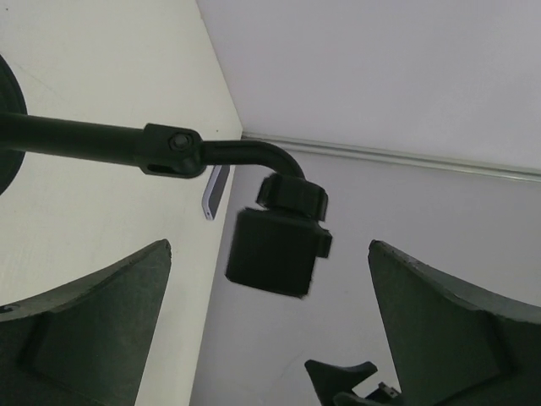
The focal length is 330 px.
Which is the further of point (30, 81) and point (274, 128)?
point (274, 128)

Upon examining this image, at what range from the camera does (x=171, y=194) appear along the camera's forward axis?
1.586 feet

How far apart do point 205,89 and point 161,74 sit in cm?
16.6

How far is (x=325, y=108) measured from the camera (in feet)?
2.30

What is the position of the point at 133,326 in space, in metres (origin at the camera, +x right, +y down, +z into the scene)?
(-0.046, 0.039, 0.110)

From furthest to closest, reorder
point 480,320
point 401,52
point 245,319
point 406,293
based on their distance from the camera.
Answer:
1. point 245,319
2. point 401,52
3. point 406,293
4. point 480,320

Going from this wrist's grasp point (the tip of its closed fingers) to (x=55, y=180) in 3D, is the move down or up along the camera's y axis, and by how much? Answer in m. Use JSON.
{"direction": "up", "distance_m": 0.039}

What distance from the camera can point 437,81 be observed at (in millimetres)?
551

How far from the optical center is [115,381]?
9.7 cm

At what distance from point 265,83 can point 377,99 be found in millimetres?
217

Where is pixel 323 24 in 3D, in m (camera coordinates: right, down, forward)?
(0.074, -0.264, 0.473)

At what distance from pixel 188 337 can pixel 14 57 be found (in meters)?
0.59

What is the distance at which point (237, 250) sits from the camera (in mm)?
111

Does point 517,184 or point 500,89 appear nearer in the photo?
point 500,89

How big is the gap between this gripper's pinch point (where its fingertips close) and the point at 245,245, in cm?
4.0

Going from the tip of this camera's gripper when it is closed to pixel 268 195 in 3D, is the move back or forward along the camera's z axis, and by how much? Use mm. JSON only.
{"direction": "back", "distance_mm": 30}

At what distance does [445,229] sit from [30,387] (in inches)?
36.68

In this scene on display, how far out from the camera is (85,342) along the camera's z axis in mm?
82

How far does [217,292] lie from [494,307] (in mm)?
824

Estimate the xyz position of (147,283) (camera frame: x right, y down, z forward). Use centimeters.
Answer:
(-4.6, 2.8, 12.1)

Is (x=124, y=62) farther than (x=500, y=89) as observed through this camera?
No

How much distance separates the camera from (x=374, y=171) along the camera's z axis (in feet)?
2.93

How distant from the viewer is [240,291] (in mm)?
850

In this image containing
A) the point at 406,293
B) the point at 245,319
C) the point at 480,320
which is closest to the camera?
the point at 480,320

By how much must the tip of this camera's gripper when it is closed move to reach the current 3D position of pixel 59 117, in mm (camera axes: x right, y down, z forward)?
(-161, -87, 101)

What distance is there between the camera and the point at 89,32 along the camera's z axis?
0.876 ft

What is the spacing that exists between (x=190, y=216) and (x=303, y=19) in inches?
14.06
